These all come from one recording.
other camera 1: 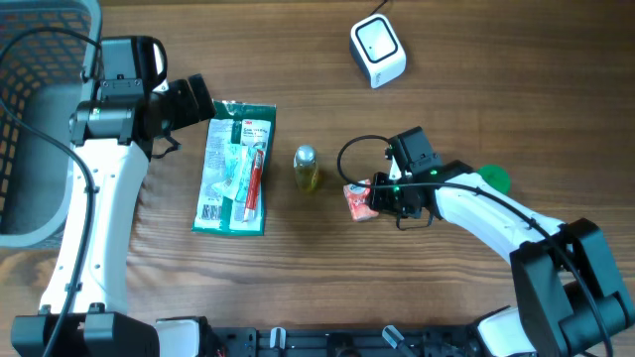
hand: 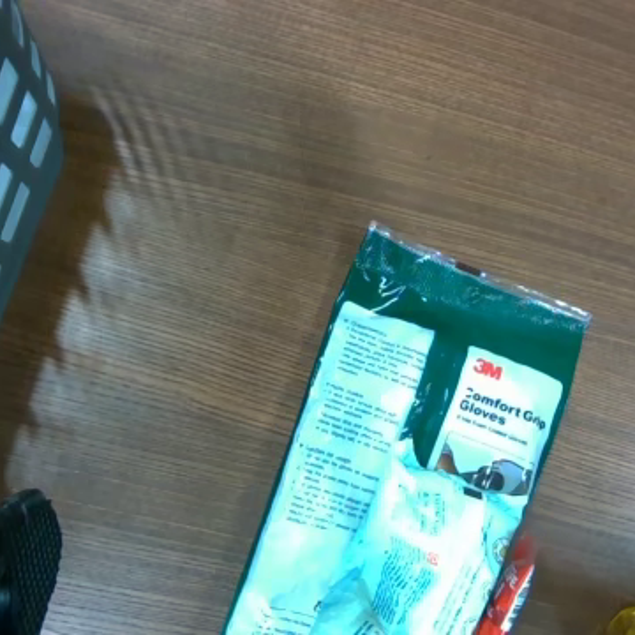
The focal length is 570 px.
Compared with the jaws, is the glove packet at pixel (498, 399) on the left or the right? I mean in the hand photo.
Right
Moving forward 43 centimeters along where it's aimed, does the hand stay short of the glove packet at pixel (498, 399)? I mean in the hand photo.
No
